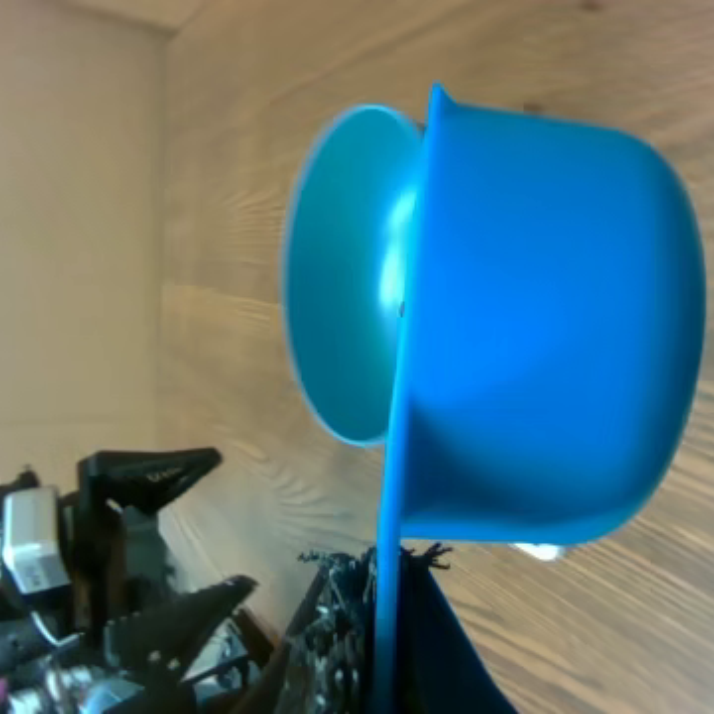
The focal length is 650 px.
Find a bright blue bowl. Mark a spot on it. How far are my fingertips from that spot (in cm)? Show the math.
Where the fingertips would meet: pixel (390, 590), depth ≈ 9.5 cm
Bright blue bowl: pixel (346, 244), depth ≈ 39.3 cm
Ahead = object depth - fingertip depth = 39.3 - 9.5 = 29.8 cm
Right of the fingertips ≈ -2.8 cm
Down from the fingertips ≈ -10.1 cm
Straight-line distance = √(ahead² + right² + down²) = √(29.8² + (-2.8)² + (-10.1)²) = 31.6 cm
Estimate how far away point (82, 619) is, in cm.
35.8
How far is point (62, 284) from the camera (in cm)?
96.2
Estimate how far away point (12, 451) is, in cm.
96.1
